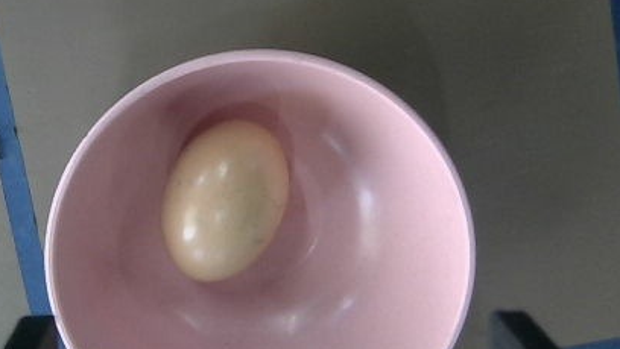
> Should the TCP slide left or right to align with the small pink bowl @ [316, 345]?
Right
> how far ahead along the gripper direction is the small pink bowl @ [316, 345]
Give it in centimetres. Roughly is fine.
9 centimetres
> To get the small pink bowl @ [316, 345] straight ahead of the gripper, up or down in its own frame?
Down
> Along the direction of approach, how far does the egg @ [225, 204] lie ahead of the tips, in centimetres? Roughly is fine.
8 centimetres
